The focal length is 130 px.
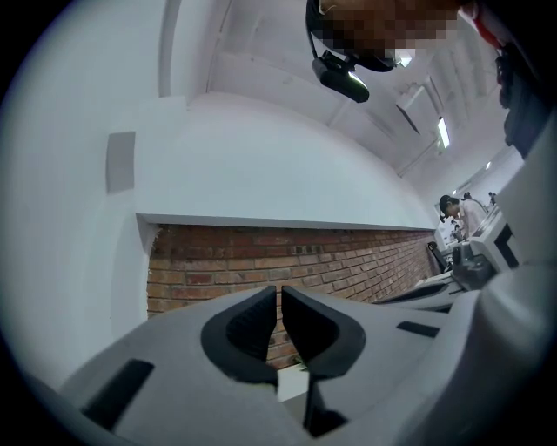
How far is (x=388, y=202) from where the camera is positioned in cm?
121.3

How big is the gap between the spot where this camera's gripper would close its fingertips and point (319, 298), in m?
0.03

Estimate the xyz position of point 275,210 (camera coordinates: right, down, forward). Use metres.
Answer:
(-0.017, -0.052, 0.585)

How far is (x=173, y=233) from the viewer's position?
1.669 feet

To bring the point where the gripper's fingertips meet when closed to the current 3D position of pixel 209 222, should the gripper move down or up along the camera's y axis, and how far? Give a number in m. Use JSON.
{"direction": "up", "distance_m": 0.050}

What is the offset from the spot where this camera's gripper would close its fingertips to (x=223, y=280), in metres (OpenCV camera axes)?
(-0.247, 0.195, 0.397)

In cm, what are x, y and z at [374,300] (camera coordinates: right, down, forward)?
(67.7, 56.2, 72.3)

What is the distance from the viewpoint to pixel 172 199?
0.43 m

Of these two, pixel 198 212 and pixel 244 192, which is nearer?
pixel 198 212

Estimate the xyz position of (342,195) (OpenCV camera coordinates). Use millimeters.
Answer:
(441, -184, 852)

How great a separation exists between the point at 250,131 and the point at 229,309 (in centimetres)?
103.7

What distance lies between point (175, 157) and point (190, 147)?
0.340 ft

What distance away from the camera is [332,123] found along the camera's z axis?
1649 millimetres

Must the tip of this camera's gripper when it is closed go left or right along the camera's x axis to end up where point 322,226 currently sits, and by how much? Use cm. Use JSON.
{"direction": "right", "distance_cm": 23.6}

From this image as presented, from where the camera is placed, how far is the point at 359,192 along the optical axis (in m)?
0.98

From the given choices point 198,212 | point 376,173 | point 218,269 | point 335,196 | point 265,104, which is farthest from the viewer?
point 376,173

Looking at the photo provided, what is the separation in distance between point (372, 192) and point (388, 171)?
5.506ft

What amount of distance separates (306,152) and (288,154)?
217mm

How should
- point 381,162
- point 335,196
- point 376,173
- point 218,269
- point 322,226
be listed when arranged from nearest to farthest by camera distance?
point 218,269 < point 322,226 < point 335,196 < point 376,173 < point 381,162

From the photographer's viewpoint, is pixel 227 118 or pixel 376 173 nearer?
pixel 227 118

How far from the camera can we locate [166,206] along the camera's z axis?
41.0cm

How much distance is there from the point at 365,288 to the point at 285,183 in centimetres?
86.7

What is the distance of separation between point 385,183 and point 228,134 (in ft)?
6.55

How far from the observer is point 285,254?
2.197 ft

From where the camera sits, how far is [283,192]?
25.72 inches

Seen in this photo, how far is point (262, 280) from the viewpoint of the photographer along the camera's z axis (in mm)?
569
